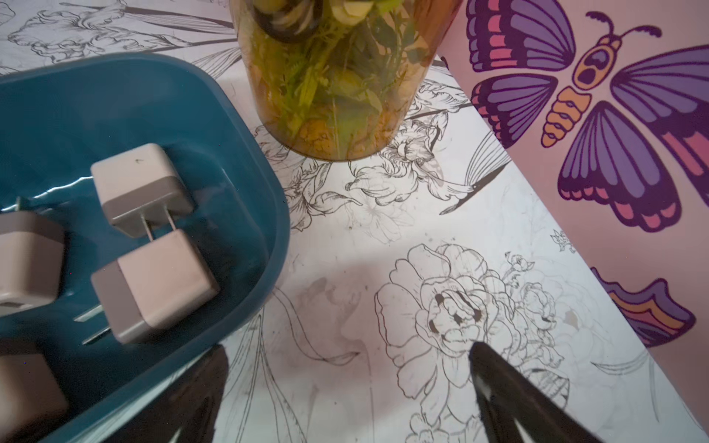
Nearer to camera: point column 298, row 390, or point column 99, row 16?
point column 298, row 390
Could you figure out which of point column 182, row 15 and point column 221, row 160 is farther away?
point column 182, row 15
Which lies at a shorter distance from the camera: point column 458, row 95 or point column 250, row 245?
point column 250, row 245
How far does point column 222, row 334 lie from the point of view of this shot? (Unit: centimeters)
about 10.5 cm
Work out how far point column 298, row 390 is from point column 99, row 16. (Unit: centimeters)
about 37.6 cm
